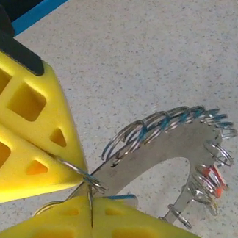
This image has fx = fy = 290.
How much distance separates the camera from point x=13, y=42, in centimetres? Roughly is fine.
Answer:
9
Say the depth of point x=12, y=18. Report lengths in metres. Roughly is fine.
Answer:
0.61
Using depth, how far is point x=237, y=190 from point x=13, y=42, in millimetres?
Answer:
267
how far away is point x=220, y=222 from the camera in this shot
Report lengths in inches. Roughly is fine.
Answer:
11
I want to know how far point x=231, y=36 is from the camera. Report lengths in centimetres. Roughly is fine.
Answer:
40
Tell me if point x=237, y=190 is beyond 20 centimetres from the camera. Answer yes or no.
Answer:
Yes
